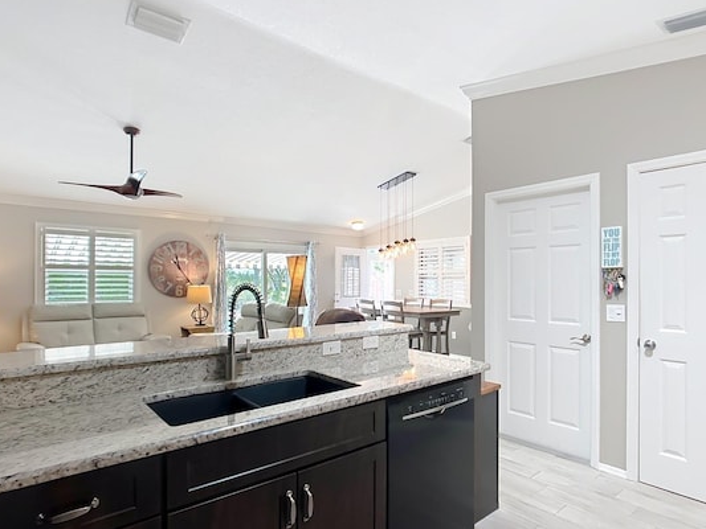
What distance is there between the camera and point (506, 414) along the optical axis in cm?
348

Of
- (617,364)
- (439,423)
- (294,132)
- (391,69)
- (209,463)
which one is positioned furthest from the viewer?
(294,132)

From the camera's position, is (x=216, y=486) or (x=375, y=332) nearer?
(x=216, y=486)

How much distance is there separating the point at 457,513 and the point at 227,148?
4.25 metres

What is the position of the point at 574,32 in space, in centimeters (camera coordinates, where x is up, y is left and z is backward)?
(145, -139, -263)

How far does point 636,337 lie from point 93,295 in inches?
255

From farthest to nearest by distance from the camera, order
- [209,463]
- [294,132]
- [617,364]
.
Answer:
[294,132] → [617,364] → [209,463]

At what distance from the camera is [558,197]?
3.22 metres

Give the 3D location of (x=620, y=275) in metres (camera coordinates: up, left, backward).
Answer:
(-0.08, -1.83, -2.80)

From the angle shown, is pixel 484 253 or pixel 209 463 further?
pixel 484 253

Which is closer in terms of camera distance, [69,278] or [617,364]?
[617,364]

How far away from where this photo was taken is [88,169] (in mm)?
4933

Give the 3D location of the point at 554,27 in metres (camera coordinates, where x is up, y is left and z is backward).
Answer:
(1.46, -1.25, -2.60)

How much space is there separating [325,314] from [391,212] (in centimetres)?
325

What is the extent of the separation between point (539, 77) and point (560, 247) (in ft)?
4.35

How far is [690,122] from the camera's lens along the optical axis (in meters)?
2.55

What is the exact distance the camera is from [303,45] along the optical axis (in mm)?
3174

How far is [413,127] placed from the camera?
478 centimetres

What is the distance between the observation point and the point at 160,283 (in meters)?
6.54

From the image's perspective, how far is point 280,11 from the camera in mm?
2670

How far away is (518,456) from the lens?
3.12 meters

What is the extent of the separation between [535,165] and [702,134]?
104 cm

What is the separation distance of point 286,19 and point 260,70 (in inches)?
31.1
